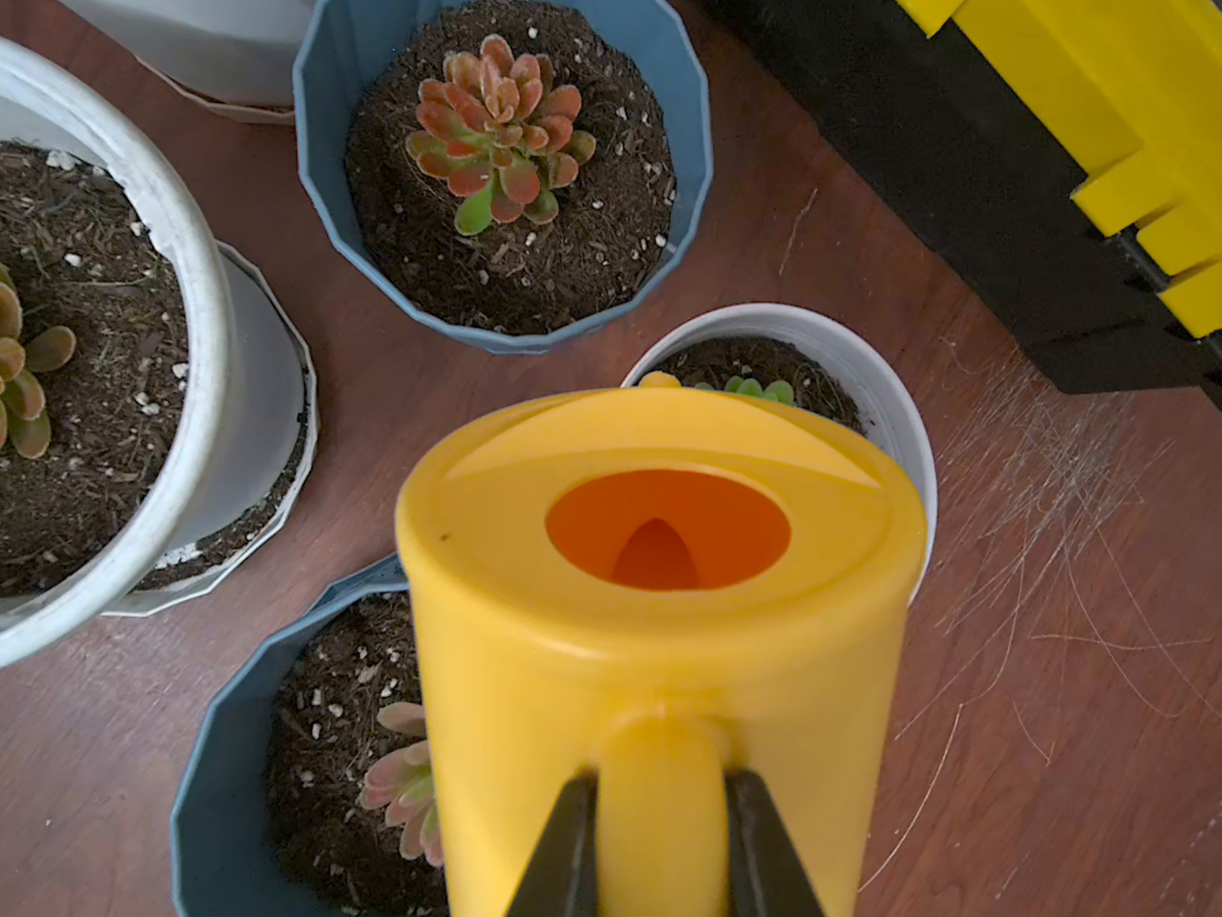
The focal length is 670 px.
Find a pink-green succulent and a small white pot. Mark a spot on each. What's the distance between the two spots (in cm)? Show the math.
Pink-green succulent: at (500, 138), depth: about 23.3 cm
Small white pot: at (834, 347), depth: about 26.1 cm
Offset across the image: about 13.8 cm
Depth offset = 26.1 - 23.3 = 2.8 cm
Straight-line distance = sqrt(offset across the image^2 + depth offset^2) = sqrt(13.8^2 + 2.8^2) = 14.1 cm
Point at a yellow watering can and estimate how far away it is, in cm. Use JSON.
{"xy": [708, 781], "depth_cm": 6.9}
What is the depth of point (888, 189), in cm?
36.7
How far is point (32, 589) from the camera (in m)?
0.22
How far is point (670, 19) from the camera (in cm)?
23.9
